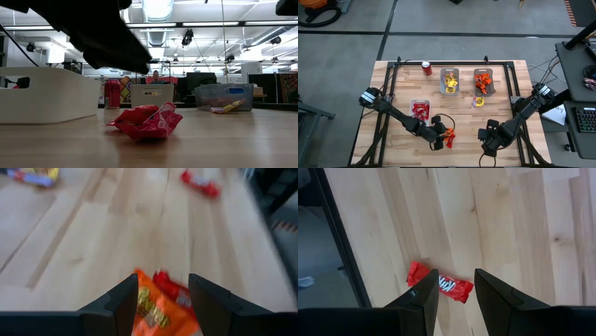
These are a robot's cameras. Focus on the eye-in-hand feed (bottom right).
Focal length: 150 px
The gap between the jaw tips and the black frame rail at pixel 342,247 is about 19.7cm.
